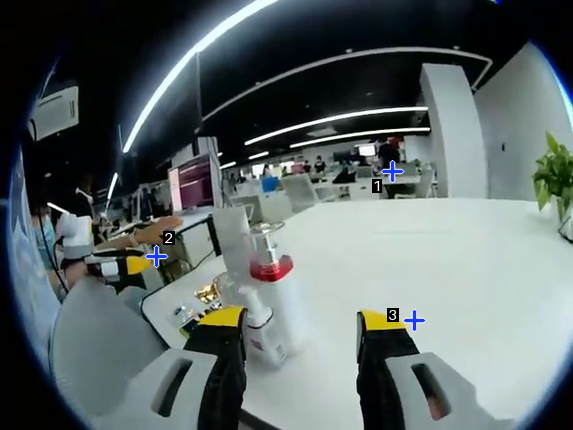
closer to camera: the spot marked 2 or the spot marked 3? The spot marked 3
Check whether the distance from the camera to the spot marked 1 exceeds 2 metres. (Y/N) Y
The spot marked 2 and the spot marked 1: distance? 4.17 metres
